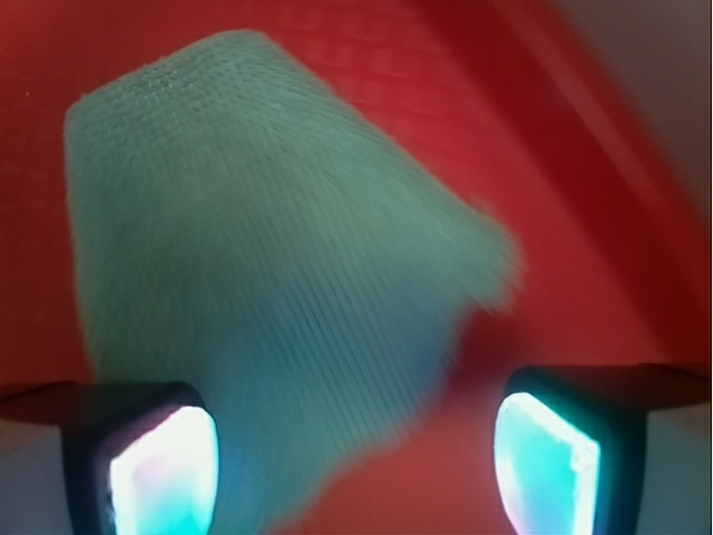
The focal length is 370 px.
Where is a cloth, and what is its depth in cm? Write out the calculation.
Pixel: (277, 268)
Edges: (121, 78), (397, 430)
Apparent size = √((397 - 121)² + (430 - 78)²) = 447 px
True size ≈ 11.7 cm
Depth = focal length · true size / apparent size = 370 · 11.7 / 447 = 9.7 cm
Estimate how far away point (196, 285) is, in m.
0.092
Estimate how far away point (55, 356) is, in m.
0.090
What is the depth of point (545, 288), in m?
0.098
